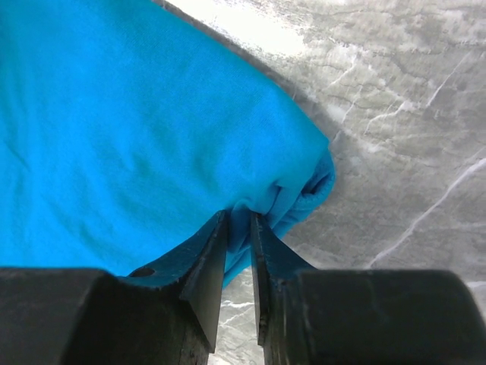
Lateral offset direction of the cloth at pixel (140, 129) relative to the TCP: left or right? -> Should be left.
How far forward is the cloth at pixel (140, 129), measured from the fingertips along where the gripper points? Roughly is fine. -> Looks like 3 centimeters.
